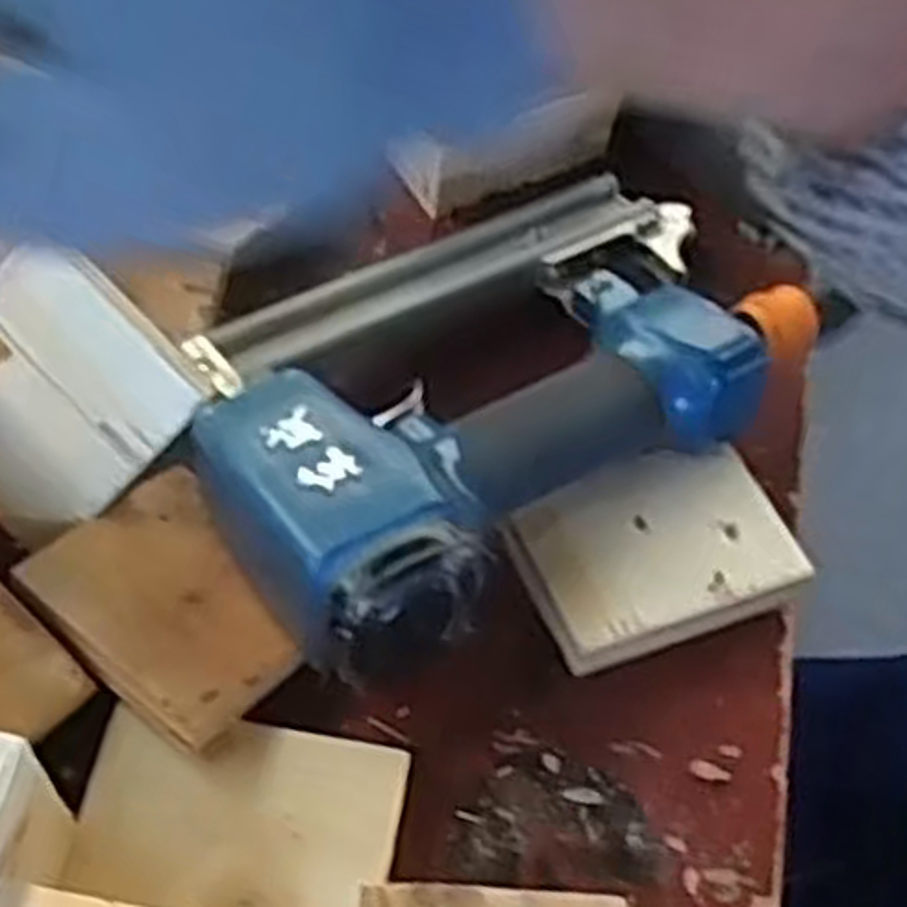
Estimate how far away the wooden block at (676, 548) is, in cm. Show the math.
Edges: (529, 595), (775, 506)
Actual size ~ 9.6 cm
Size in the image = sqrt((775 - 529)**2 + (595 - 506)**2) = 262 px
Focal length ~ 1260 px
Distance = focal length * actual size / size in the image = 1260 * 9.6 / 262 = 46.2 cm
